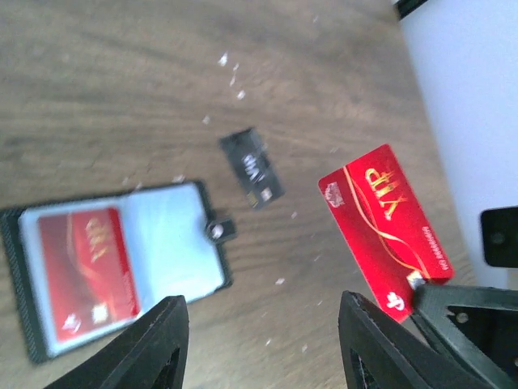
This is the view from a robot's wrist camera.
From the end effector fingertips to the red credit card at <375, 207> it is 100 mm.
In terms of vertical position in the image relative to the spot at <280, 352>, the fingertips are further up.
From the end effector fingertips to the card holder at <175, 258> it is 183 mm.
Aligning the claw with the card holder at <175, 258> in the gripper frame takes 73 mm to the left and 85 mm down.
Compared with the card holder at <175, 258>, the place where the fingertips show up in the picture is lower.
